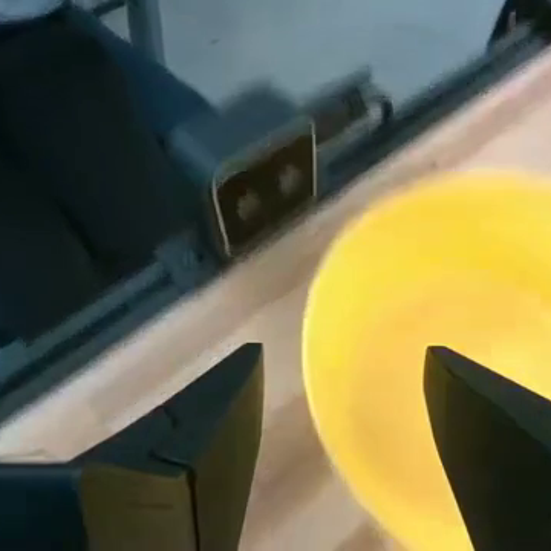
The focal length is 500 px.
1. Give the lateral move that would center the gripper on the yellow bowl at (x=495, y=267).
right by 0.063m
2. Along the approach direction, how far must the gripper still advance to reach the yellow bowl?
0.078m
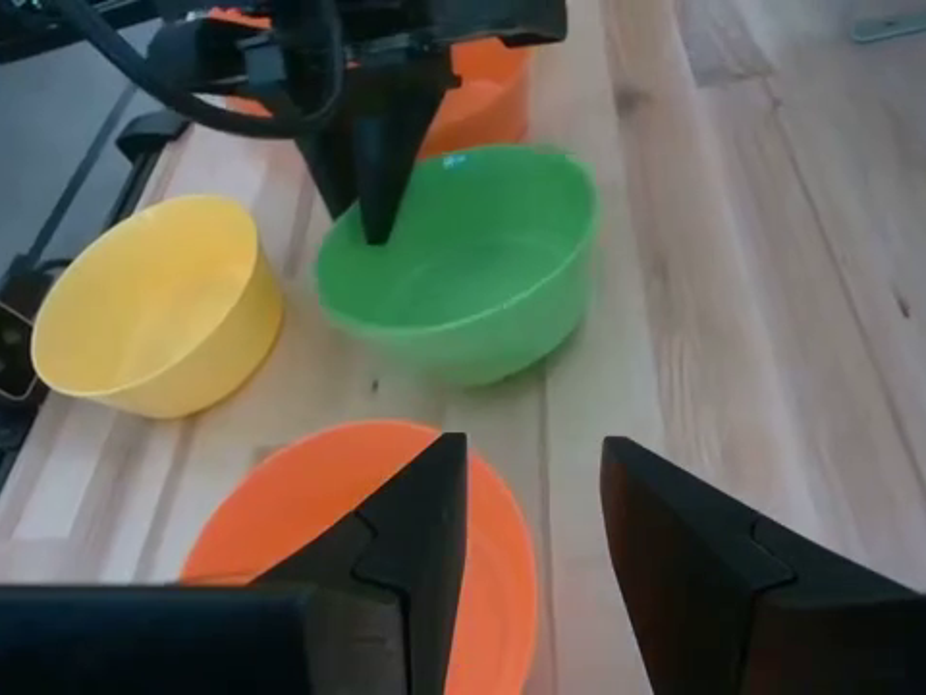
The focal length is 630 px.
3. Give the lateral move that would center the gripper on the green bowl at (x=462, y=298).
left by 0.016m
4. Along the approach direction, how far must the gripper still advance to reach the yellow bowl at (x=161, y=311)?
0.238m
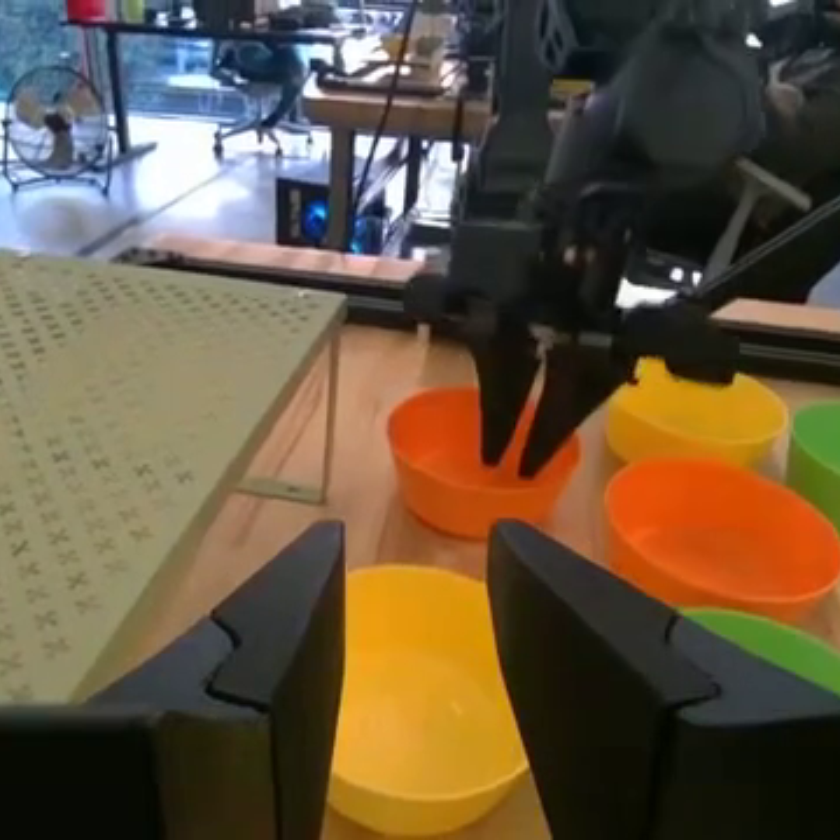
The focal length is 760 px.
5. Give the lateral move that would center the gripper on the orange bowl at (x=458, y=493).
right by 0.048m
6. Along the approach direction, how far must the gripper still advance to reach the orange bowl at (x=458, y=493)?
0.290m
